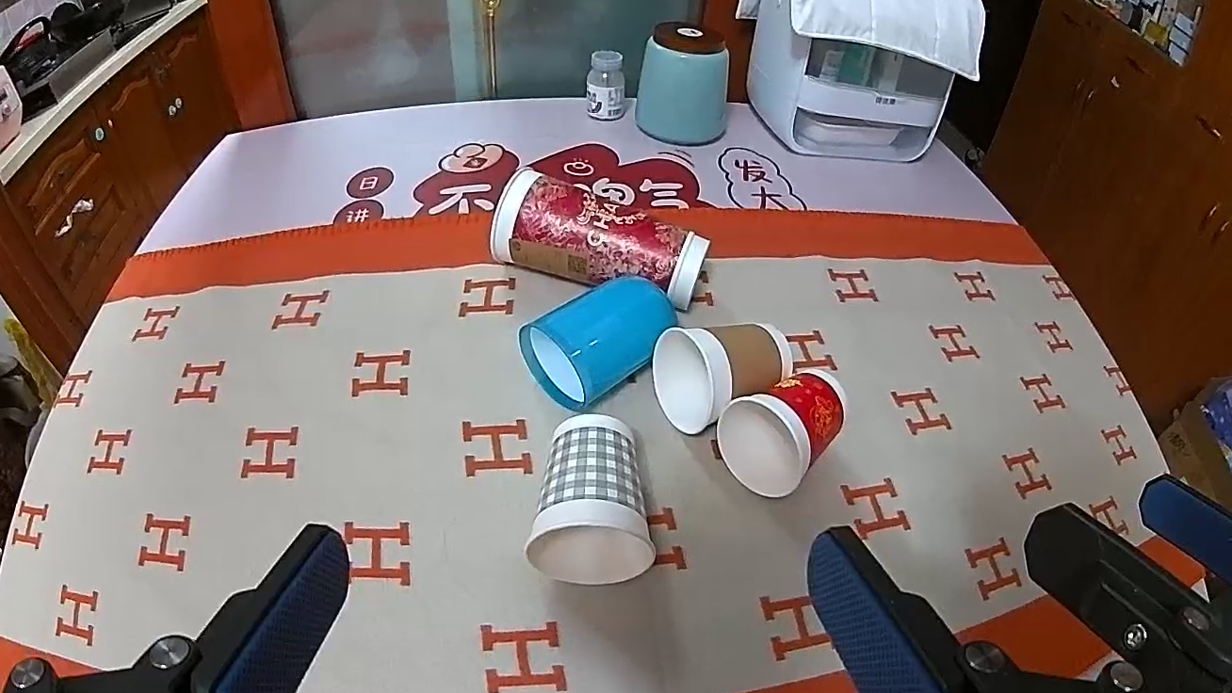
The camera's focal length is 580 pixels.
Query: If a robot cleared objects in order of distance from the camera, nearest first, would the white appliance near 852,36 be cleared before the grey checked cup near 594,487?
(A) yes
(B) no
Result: B
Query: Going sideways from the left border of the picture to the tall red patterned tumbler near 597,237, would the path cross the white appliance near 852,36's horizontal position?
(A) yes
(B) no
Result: B
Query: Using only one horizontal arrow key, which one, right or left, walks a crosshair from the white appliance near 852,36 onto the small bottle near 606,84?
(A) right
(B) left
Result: B
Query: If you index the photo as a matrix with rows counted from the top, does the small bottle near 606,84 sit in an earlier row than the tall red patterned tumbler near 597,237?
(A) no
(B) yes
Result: B
